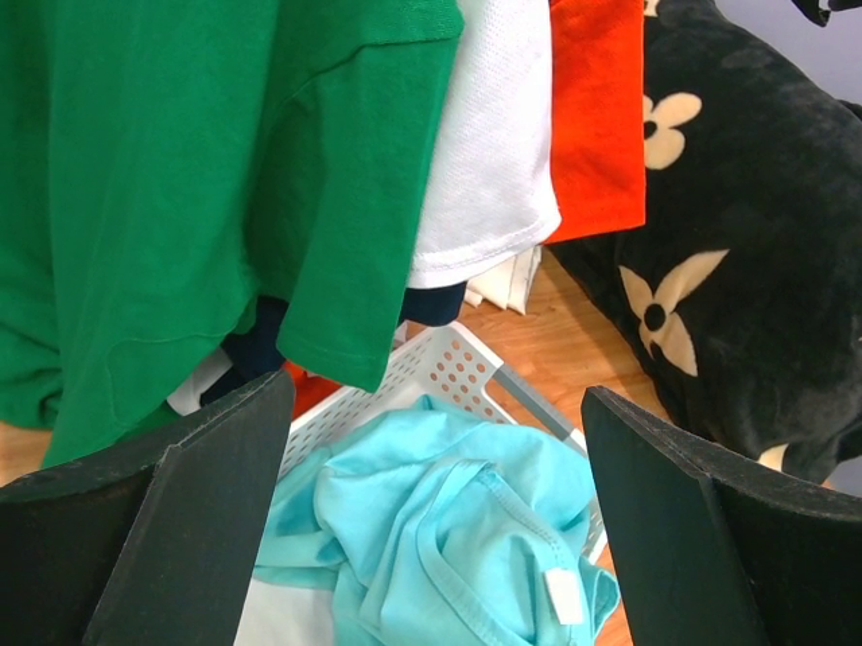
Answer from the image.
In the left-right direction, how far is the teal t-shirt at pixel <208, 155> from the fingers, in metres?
0.094 left
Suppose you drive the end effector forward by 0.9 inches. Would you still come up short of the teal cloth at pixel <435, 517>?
Yes
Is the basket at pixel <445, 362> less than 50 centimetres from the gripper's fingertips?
Yes
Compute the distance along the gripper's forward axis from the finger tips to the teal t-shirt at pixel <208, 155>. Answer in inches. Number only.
4.1
